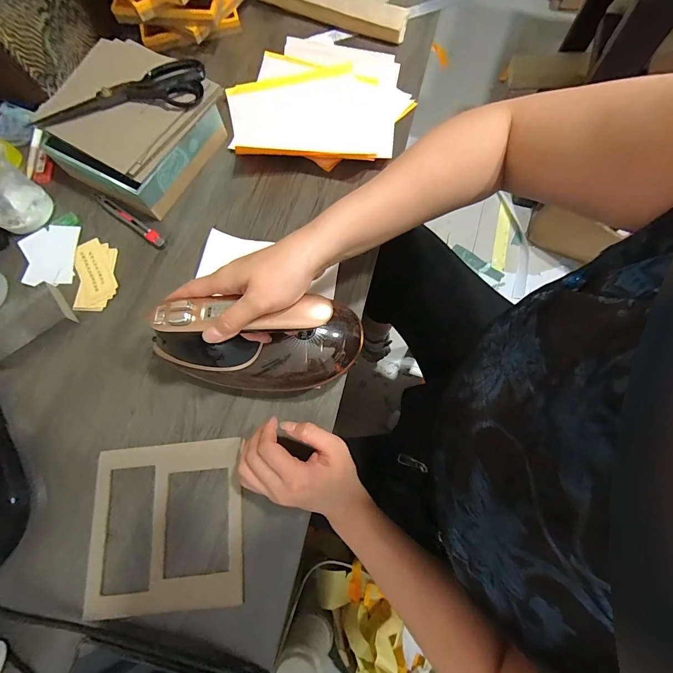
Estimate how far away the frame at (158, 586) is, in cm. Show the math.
Opposite edges: (162, 444), (162, 613)
Actual span across the view ~ 18.9 cm
Span in pixels = 613 - 444 = 169 px
Focal length ~ 340 px
Distance = focal length * actual span / span in pixels = 340 * 18.9 / 169 = 38.0 cm
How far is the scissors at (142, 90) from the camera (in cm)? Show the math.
Opposite edges: (32, 122), (201, 101)
Actual span across the view ~ 23.5 cm
Span in pixels = sqrt((201 - 32)**2 + (122 - 101)**2) = 170 px
Distance = focal length * actual span / span in pixels = 340 * 23.5 / 170 = 47.0 cm
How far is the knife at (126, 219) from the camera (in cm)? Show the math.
Opposite edges: (95, 197), (165, 246)
Actual span across the view ~ 12.4 cm
Span in pixels = sqrt((165 - 95)**2 + (246 - 197)**2) = 85 px
Distance = focal length * actual span / span in pixels = 340 * 12.4 / 85 = 49.6 cm
